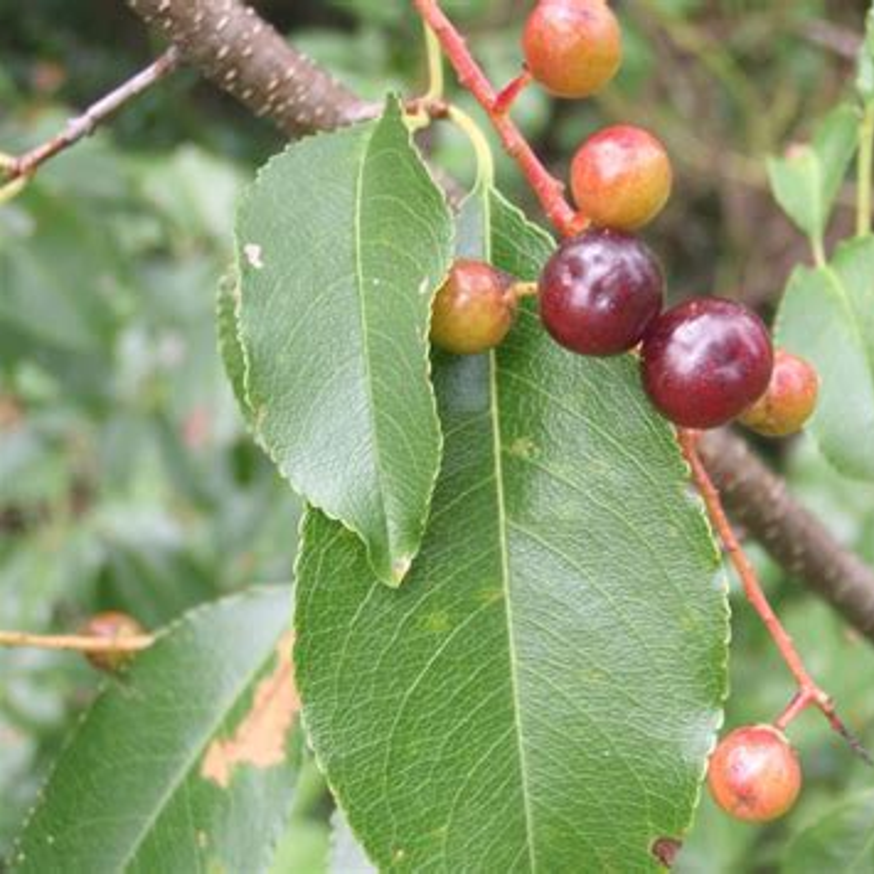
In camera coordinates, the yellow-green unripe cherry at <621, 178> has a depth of 157 mm.
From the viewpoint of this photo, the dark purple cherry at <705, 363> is 155 mm away.
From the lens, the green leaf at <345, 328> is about 156 mm away.
